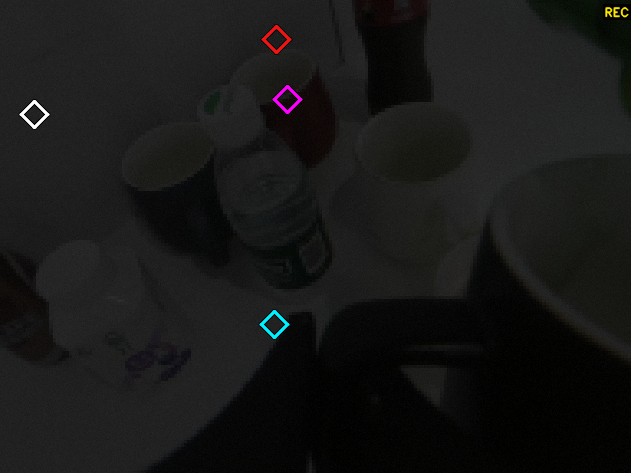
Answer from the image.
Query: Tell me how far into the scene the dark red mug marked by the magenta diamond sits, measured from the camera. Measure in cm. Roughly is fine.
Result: 40cm.
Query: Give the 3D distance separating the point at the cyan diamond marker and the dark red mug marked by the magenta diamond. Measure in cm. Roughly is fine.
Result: 18cm.
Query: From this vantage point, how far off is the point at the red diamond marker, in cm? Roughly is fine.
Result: 49cm.
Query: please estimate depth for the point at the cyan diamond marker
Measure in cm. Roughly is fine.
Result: 36cm.
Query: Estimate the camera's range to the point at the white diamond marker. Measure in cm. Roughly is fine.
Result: 37cm.
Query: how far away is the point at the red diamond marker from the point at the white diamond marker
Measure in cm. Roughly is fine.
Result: 23cm.
